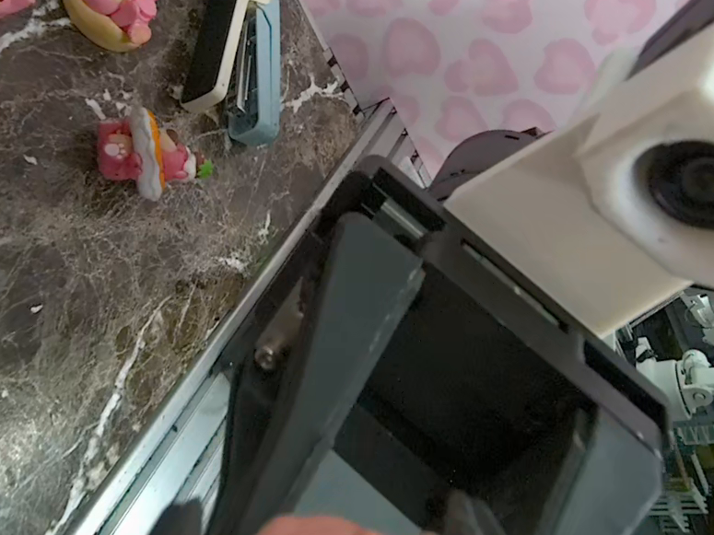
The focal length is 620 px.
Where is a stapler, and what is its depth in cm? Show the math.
Pixel: (238, 62)
Endpoints: (199, 35), (280, 57)
Apparent span = √((280 - 199)² + (57 - 35)²) = 84 px
Actual span ≈ 7.0 cm
Depth = focal length × actual span / apparent span = 620 × 7.0 / 84 = 51.7 cm
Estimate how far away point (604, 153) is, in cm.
11.7
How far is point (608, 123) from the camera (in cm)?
11.8
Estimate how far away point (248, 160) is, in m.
0.515
